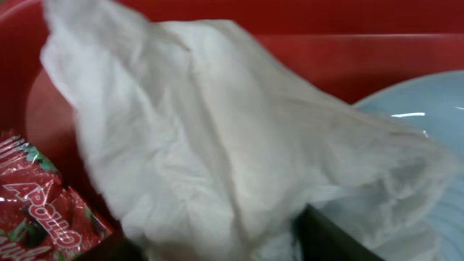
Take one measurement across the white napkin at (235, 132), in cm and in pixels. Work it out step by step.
True span ~ 13.3 cm
Endpoints: (78, 128), (425, 137)
Span in the image = sqrt((425 - 78)**2 + (137 - 128)**2) = 347 px
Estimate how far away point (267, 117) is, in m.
0.081
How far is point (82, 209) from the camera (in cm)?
9.0
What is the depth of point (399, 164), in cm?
9.3
